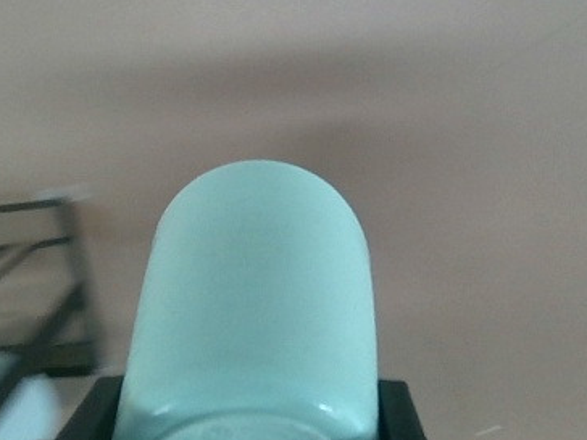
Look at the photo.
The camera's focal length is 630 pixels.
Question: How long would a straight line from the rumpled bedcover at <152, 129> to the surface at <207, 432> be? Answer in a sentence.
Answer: There isn't a rumpled bedcover in this view.

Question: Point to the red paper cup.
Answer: I don't see a red paper cup.

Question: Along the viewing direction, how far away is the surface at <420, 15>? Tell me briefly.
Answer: Looks like 37.3 centimeters.

